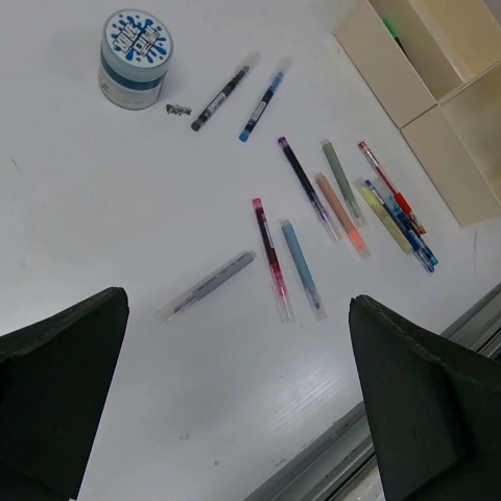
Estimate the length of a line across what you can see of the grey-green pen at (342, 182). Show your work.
True span ≈ 11.4 cm
Endpoints: (325, 141), (360, 225)
Span in pixels = √((360 − 325)² + (225 − 141)²) = 91 px
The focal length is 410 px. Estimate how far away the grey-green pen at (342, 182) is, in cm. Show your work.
Depth = focal length × true span / span in pixels = 410 × 11.4 / 91 = 51.4 cm
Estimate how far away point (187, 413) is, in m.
0.39
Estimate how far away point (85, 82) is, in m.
0.42
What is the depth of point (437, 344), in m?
0.09
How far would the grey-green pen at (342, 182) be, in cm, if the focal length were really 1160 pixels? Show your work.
Depth = focal length × true span / span in pixels = 1160 × 11.4 / 91 = 145.3 cm
